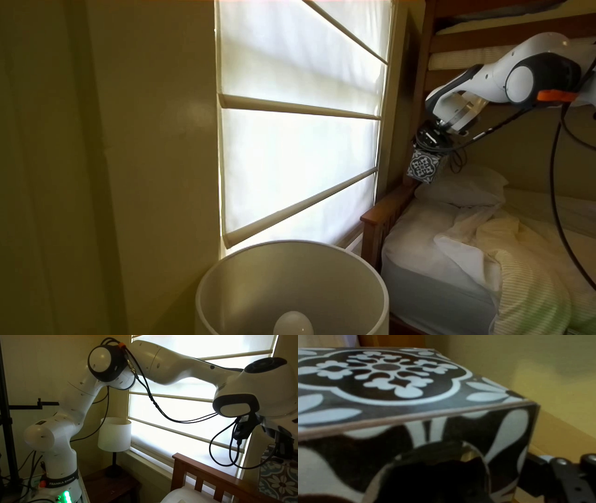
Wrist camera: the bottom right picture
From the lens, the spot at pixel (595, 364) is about 8.8 in away.
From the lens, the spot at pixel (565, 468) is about 4.6 in away.
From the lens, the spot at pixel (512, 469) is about 4.5 in away.
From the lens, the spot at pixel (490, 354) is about 12.5 in away.
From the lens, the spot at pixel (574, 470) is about 4.5 in away.
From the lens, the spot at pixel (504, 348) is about 11.6 in away.
